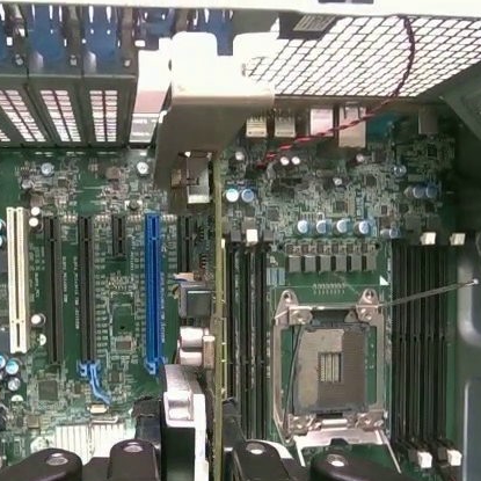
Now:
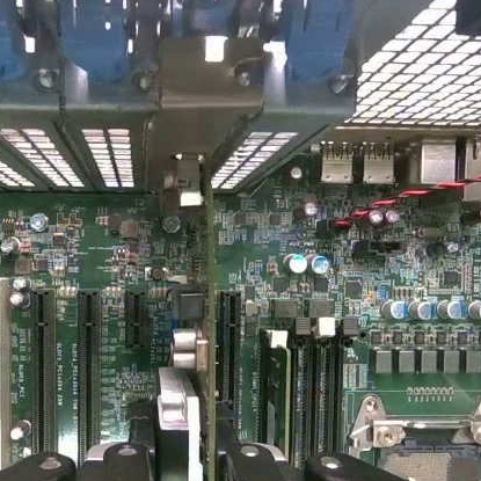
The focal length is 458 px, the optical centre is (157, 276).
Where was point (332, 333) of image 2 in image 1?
[255, 240]
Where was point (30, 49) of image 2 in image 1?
[65, 44]
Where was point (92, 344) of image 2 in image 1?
[89, 255]
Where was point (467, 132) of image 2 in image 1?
[339, 100]
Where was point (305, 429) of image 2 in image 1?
[241, 315]
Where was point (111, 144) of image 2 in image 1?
[105, 102]
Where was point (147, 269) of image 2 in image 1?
[126, 202]
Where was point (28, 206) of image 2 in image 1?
[39, 158]
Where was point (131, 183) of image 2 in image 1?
[114, 138]
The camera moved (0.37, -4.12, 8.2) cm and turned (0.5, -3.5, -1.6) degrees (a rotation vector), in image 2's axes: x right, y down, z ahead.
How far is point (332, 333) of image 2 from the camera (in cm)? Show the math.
In image 1: (255, 240)
Lens distortion: small
Corrected for the turn = (255, 240) rotated by (-0.5, 3.5, 1.6) degrees = (286, 247)
Disparity in y = 247 − 333 = -86 px
Pixels from centre = 247 − 276 = -29 px
Depth = (focal length × move down − pixels from centre × move ahead) / disparity = (458 × (-4.12) − (-29) × 8.2) / (-86) = (-1886.96 − (-237.8)) / (-86) = -1649.16 / (-86) = 19.2 cm
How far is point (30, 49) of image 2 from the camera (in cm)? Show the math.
In image 1: (65, 44)
Lens distortion: small
Corrected for the turn = (65, 44) rotated by (-0.5, 3.5, 1.6) degrees = (100, 49)
Disparity in x = 100 − 30 = 70 px
Pixels from centre = 100 − 157 = -57 px
Depth = (focal length × move right − pixels from centre × move ahead) / disparity = (458 × 0.37 − (-57) × 8.2) / 70 = (169.46 − (-467.4)) / 70 = 636.86 / 70 = 9.1 cm
